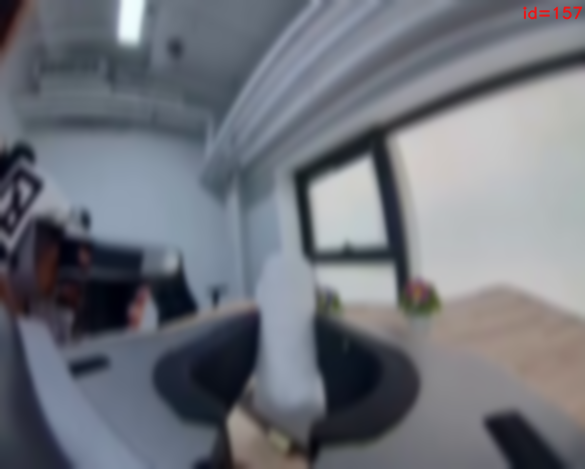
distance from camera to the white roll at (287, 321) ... 0.3 ft
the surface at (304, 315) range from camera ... 0.3 ft
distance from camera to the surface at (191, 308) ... 5.0 ft
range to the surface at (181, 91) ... 5.5 ft
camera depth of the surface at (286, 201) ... 5.5 ft
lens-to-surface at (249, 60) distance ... 5.2 ft
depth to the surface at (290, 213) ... 5.5 ft
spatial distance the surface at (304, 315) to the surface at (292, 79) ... 4.0 ft
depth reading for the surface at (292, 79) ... 2.8 ft
